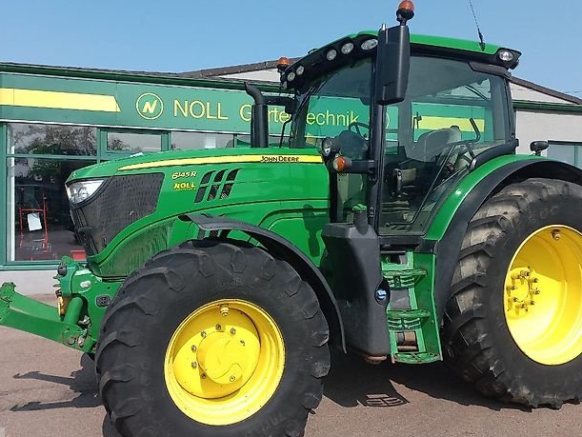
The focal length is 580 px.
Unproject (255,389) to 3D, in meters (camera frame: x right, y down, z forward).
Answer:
(-0.21, 1.01, 3.39)

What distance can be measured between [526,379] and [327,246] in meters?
1.66

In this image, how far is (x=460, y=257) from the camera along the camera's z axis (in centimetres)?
392

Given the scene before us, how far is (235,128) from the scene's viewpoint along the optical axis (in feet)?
33.9

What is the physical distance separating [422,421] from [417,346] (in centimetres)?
58

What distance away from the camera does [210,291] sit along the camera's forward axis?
125 inches

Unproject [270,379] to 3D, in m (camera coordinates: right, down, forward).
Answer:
(-0.12, 0.94, 3.38)

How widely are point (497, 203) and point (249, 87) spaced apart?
7.60 ft

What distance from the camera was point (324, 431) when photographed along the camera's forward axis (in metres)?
3.77

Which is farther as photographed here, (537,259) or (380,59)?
(537,259)

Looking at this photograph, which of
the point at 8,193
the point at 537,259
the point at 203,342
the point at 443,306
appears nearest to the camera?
the point at 203,342

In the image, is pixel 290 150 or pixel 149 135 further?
pixel 149 135

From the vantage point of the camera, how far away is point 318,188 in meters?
4.07

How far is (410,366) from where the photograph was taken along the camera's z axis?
5223 millimetres

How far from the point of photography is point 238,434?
3148mm

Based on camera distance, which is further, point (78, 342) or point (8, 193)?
point (8, 193)

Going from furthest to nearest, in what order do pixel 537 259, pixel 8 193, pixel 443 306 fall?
pixel 8 193
pixel 537 259
pixel 443 306

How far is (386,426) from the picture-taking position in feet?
12.8

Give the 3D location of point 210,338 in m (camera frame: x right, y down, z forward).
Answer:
(-0.47, 0.69, 3.29)

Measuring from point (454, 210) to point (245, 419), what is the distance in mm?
1971

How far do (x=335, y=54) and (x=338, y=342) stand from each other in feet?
6.77

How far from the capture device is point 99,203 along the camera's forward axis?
3771 millimetres

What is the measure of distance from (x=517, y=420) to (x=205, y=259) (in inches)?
96.7
